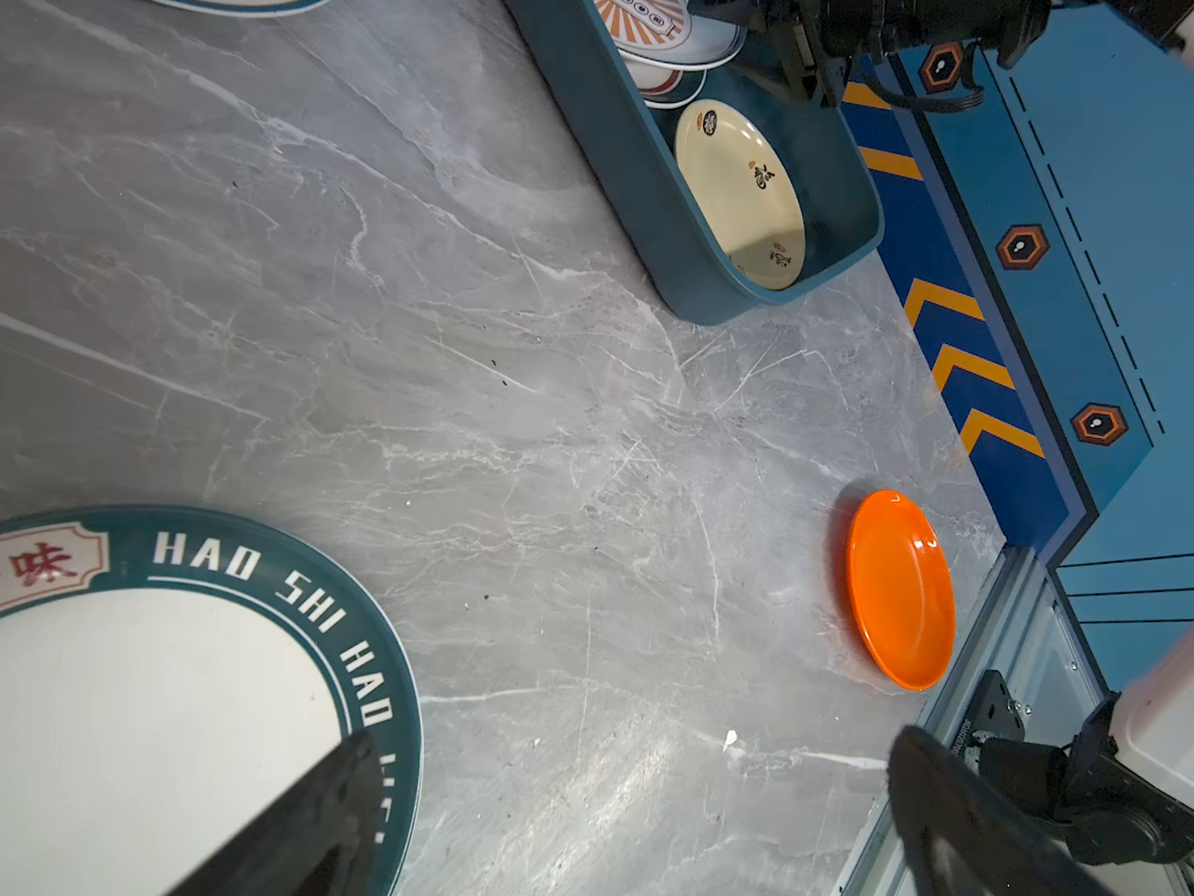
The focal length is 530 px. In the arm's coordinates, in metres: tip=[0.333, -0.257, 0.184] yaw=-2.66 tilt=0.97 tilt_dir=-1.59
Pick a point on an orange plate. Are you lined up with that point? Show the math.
Orange plate: at (899, 568)
Spot straight below the gripper: (426, 703)
Error right in the picture ≈ 0.388 m
Error up in the picture ≈ 0.086 m
Picture right, in the arm's axes = (cos(yaw), sin(yaw)) = (cos(-2.66), sin(-2.66)) = (-0.886, -0.463)
Picture up, in the arm's axes = (-sin(yaw), cos(yaw)) = (0.463, -0.886)
Move = error right × picture right + error up × picture up = 0.388 × (-0.886, -0.463) + 0.086 × (0.463, -0.886) = (-0.304, -0.256) m
Goal = tip + move = (0.333, -0.257) + (-0.304, -0.256) = (0.029, -0.513) m
Length of the move = √((-0.304)² + (-0.256)²) = 0.397 m
Lined up (within 0.02 m)? 0.397 ≥ 0.02, so no
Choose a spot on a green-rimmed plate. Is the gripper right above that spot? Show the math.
Green-rimmed plate: at (150, 655)
Spot straight below the gripper: (426, 703)
Error right in the picture ≈ -0.089 m
Error up in the picture ≈ 0.017 m
Picture right, in the arm's axes = (cos(yaw), sin(yaw)) = (cos(-2.66), sin(-2.66)) = (-0.886, -0.463)
Picture up, in the arm's axes = (-sin(yaw), cos(yaw)) = (0.463, -0.886)
Move = error right × picture right + error up × picture up = -0.089 × (-0.886, -0.463) + 0.017 × (0.463, -0.886) = (0.087, 0.026) m
Goal = tip + move = (0.333, -0.257) + (0.087, 0.026) = (0.420, -0.231) m
Length of the move = √(0.087² + 0.026²) = 0.091 m
Lined up (within 0.02 m)? 0.091 ≥ 0.02, so no
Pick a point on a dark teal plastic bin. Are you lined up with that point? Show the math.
Dark teal plastic bin: at (623, 134)
Spot straight below the gripper: (426, 703)
Error right in the picture ≈ 0.065 m
Error up in the picture ≈ 0.292 m
Picture right, in the arm's axes = (cos(yaw), sin(yaw)) = (cos(-2.66), sin(-2.66)) = (-0.886, -0.463)
Picture up, in the arm's axes = (-sin(yaw), cos(yaw)) = (0.463, -0.886)
Move = error right × picture right + error up × picture up = 0.065 × (-0.886, -0.463) + 0.292 × (0.463, -0.886) = (0.078, -0.289) m
Goal = tip + move = (0.333, -0.257) + (0.078, -0.289) = (0.411, -0.546) m
Length of the move = √(0.078² + (-0.289)²) = 0.299 m
Lined up (within 0.02 m)? 0.299 ≥ 0.02, so no
